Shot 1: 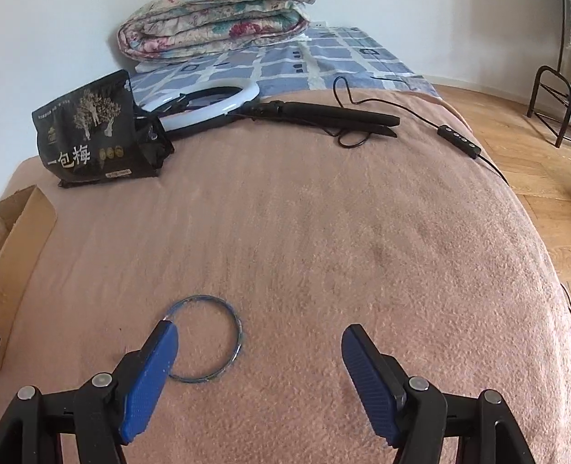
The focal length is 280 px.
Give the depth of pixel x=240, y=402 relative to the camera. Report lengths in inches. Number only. 6.2
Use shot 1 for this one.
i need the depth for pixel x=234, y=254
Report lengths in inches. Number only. 9.5
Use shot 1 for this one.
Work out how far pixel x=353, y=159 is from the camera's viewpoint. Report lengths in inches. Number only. 12.5
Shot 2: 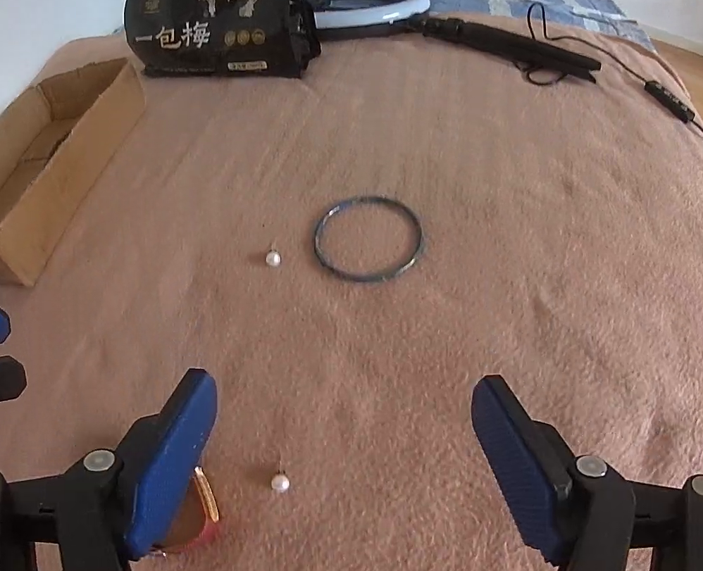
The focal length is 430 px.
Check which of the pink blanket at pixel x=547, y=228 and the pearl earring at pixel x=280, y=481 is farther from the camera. pink blanket
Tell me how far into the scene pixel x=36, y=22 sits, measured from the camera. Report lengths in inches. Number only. 19.7
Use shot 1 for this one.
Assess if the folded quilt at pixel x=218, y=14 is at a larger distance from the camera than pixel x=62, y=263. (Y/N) Y
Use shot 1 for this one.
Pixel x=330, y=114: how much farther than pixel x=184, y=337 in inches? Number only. 6.5
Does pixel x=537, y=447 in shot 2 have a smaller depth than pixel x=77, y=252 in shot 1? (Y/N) Y
